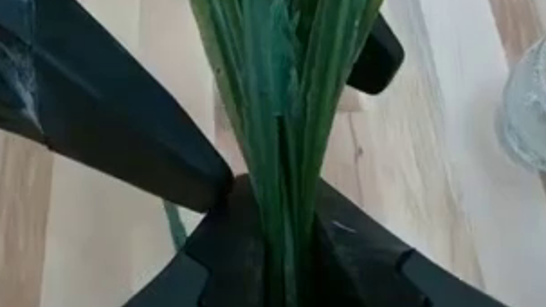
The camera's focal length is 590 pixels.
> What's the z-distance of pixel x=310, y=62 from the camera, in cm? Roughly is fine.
9 cm
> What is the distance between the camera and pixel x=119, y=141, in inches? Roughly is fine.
4 in
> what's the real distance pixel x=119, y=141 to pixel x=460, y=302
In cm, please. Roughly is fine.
6 cm
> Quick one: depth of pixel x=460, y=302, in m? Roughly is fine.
0.06 m
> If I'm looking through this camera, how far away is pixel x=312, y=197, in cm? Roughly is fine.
9 cm
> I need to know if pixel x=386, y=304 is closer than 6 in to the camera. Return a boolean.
true
